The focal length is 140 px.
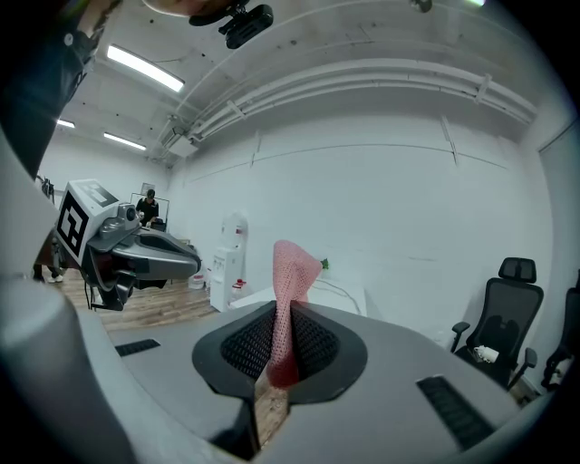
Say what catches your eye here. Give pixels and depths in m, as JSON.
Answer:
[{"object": "cloth", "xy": [290, 285], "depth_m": 0.107}]

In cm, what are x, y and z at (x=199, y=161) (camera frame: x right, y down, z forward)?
(-222.8, -180.6, 287.8)

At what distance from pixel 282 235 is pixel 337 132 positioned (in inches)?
54.32

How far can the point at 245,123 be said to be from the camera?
2.17m

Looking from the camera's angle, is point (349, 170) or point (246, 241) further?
point (246, 241)

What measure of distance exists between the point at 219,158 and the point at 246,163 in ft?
3.04

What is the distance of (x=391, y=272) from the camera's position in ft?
3.34

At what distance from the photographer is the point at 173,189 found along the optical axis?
368.2 centimetres

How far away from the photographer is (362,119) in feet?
3.96

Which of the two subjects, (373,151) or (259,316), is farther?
(373,151)

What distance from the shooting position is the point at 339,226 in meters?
1.28

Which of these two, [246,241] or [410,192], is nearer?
[410,192]

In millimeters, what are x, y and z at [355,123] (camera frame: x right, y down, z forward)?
(780, -1273, 1247)

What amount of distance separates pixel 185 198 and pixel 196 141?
4.770 feet

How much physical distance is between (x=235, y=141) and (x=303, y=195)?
1.91 m

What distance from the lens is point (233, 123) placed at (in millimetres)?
2390

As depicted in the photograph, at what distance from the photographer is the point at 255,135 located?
1988 mm

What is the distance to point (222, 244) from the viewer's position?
1.70 m
